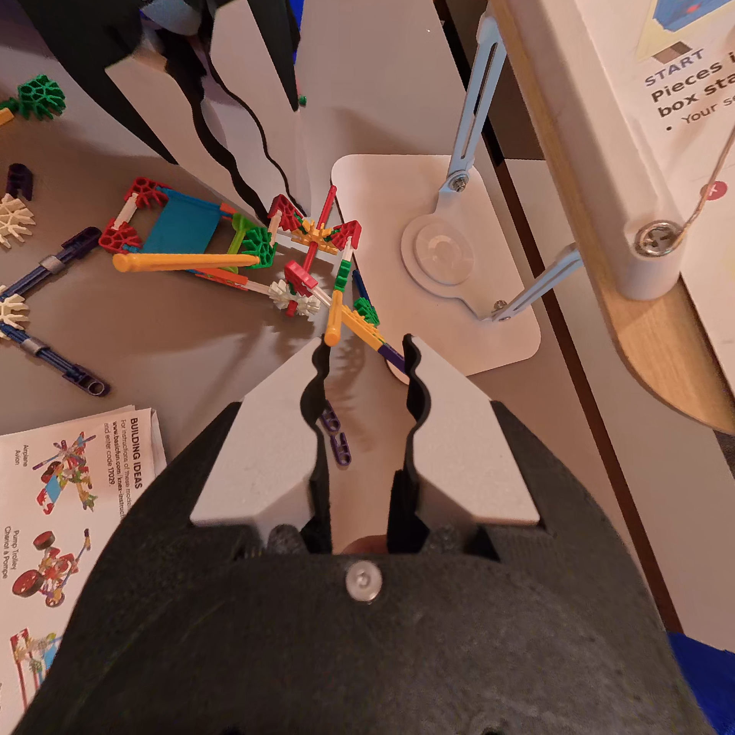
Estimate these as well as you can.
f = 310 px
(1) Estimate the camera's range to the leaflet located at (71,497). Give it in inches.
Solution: About 6.4 in from the camera.
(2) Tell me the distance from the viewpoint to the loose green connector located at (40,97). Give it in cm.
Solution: Roughly 21.8 cm from the viewpoint.
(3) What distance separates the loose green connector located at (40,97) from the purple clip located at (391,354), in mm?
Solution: Straight line: 308 mm.
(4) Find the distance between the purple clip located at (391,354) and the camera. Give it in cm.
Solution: The camera is 18.9 cm from the purple clip located at (391,354).
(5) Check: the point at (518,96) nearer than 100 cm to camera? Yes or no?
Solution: yes
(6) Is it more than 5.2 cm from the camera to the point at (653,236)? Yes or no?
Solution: yes
